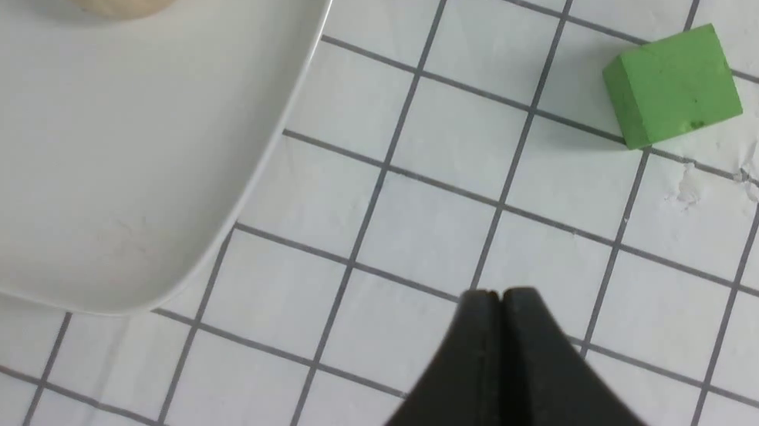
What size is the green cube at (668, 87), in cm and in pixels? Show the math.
Physical span ≈ 4.4 cm
Opposite edges: (613, 106), (728, 68)
Span in pixels = sqrt((728 - 613)^2 + (106 - 68)^2) = 121 px
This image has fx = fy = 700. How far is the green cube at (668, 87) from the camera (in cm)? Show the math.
Distance = focal length * physical span / span in pixels = 700 * 4.4 / 121 = 25.5 cm
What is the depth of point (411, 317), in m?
0.275
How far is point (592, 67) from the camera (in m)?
0.285
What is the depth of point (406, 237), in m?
0.278
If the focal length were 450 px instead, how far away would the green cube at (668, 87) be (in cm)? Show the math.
Distance = focal length * physical span / span in pixels = 450 * 4.4 / 121 = 16.4 cm
